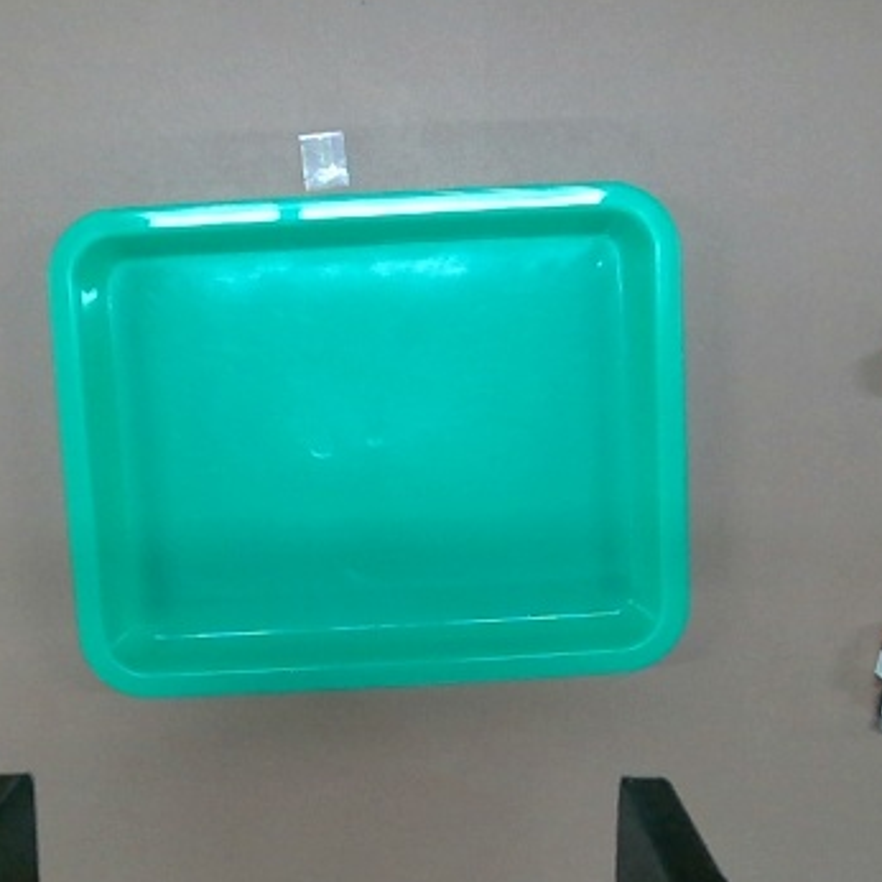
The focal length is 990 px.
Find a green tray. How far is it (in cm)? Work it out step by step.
Position in the image: (375, 426)
Edges: (65, 454), (684, 425)
Size in the image = √((684 − 65)² + (454 − 425)²) = 620 px
True size ≈ 32.8 cm
Depth = focal length × true size ÷ size in the image = 990 × 32.8 ÷ 620 = 52.4 cm
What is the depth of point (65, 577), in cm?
56.0
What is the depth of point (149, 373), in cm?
54.5
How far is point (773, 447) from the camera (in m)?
0.557
